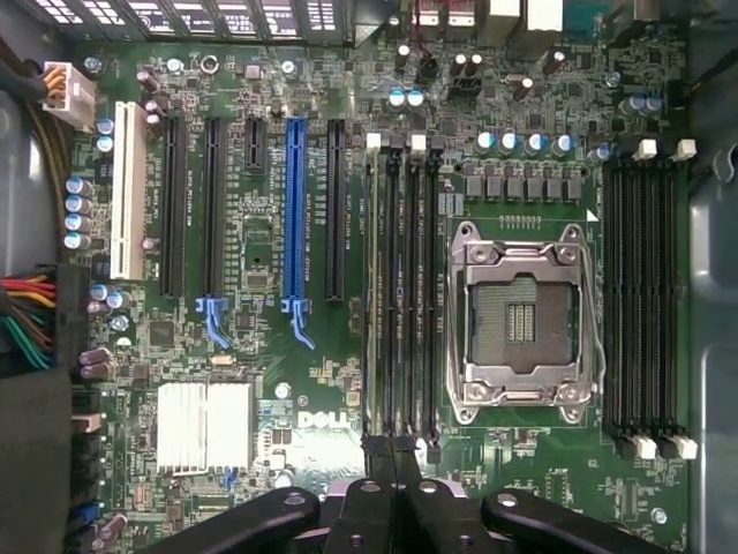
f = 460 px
The spot at pixel 105,73 has a depth from the camera of 233 mm.
The distance between the camera and the spot at pixel 313,57 comes out to 237 mm.
In this image, the depth of the spot at pixel 183,306 is roughly 231 mm.
The z-distance from the camera to the spot at pixel 427,53 is 219 mm.
